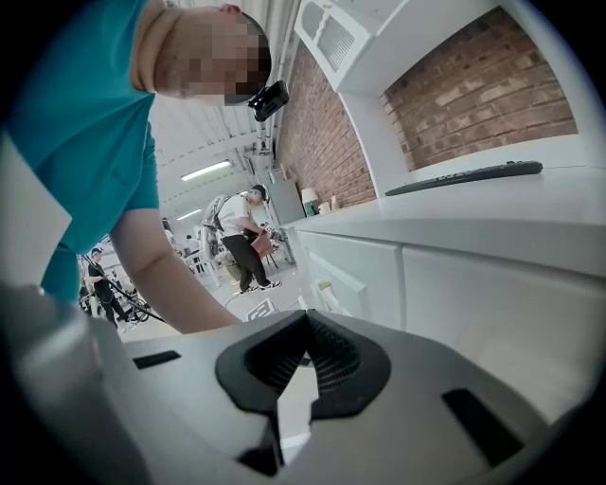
Given 24 centimeters, is pixel x=399, y=273 nearer the camera than that?
Answer: Yes.
What depth does the camera see pixel x=370, y=254 at?
Answer: 12 centimeters.
Which of these two is further from the camera: pixel x=380, y=240, pixel x=320, y=237?
Answer: Pixel x=320, y=237.
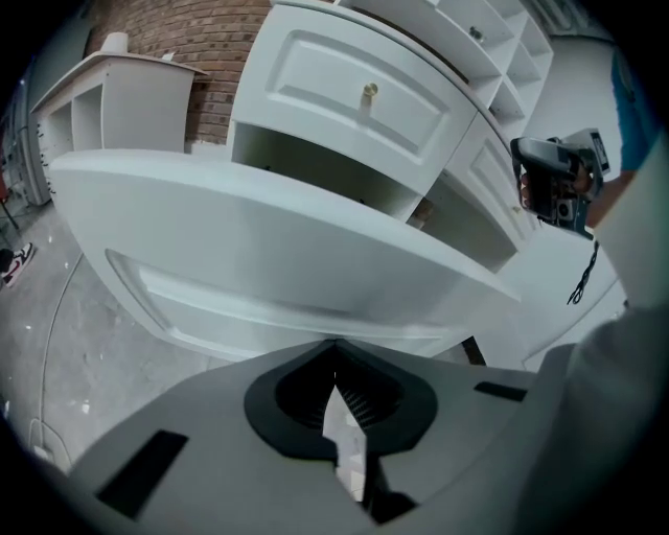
Given 10 centimeters, is pixel x=439, y=161 nearer the camera than that?
Answer: No.
What depth does the camera see pixel x=313, y=129 at?
Answer: 20 centimeters.
Which of these two is further from the camera: pixel x=391, y=152, pixel x=395, y=191?
Answer: Pixel x=395, y=191.
